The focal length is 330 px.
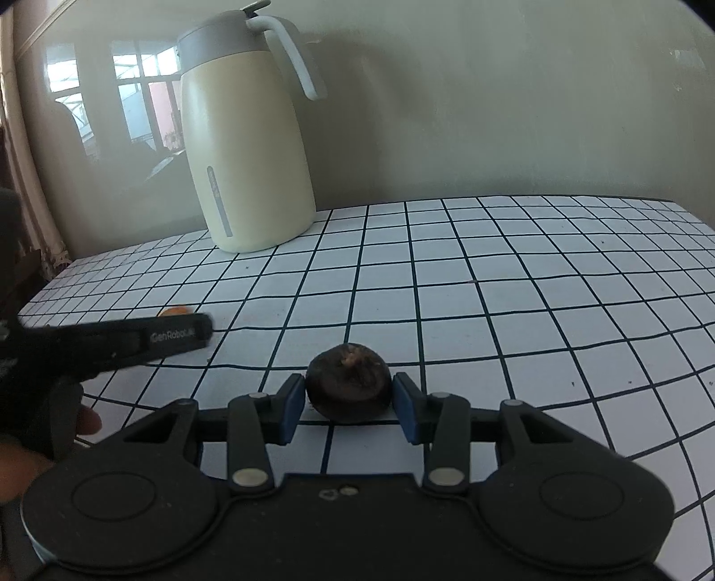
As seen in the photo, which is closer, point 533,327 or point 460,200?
point 533,327

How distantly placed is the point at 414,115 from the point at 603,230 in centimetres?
26.6

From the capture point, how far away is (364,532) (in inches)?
1.73

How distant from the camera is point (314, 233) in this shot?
36.6 cm

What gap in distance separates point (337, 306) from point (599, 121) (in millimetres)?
449

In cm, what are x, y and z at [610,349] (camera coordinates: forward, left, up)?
(15.9, -16.2, -2.8)

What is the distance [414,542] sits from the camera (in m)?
0.04

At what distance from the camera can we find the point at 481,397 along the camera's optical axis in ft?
0.52

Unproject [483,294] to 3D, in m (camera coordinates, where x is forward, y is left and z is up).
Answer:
(0.227, -0.096, 0.006)

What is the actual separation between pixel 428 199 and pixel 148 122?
0.45 metres

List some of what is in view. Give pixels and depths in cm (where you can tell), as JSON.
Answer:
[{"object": "dark brown round fruit", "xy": [349, 380], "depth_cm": 13.2}, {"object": "jug", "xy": [250, 156], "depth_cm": 29.5}, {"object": "orange fruit", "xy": [177, 310]}]

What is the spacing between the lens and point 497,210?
34.8cm

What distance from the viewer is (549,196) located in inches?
14.57

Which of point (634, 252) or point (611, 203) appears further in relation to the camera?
point (611, 203)

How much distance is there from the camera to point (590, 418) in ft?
0.42

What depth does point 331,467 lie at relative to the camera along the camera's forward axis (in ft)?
0.46

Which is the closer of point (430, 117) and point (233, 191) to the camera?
point (233, 191)

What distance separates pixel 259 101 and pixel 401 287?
0.741 ft
